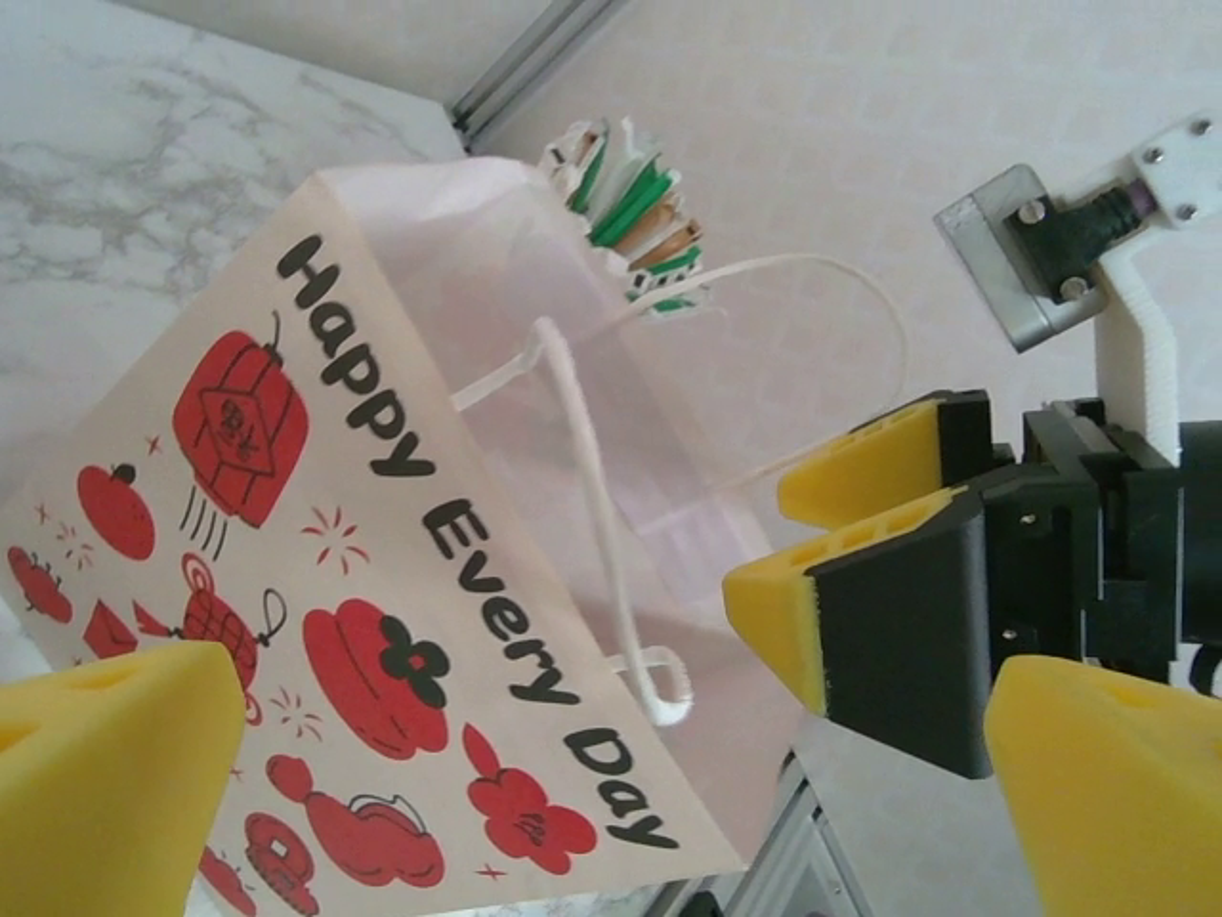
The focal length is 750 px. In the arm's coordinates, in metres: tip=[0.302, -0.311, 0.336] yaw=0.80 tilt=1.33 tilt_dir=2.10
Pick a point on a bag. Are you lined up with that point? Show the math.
Bag: at (382, 574)
Going straight down, the gripper lands: left of the image
Offset right in the image ≈ 0.022 m
Offset up in the image ≈ 0.069 m
Image right, in the arm's axes = (cos(yaw), sin(yaw)) = (cos(0.80), sin(0.80)) = (0.697, 0.717)
Image up, in the arm's axes = (-sin(yaw), cos(yaw)) = (-0.717, 0.697)
Move = offset right × image right + offset up × image up = 0.022 × (0.697, 0.717) + 0.069 × (-0.717, 0.697) = (-0.034, 0.064) m
Goal = tip + move = (0.302, -0.311) + (-0.034, 0.064) = (0.268, -0.247) m
Distance to move = √((-0.034)² + 0.064²) = 0.072 m
Lined up (within 0.02 m)? 0.072 ≥ 0.02, so no
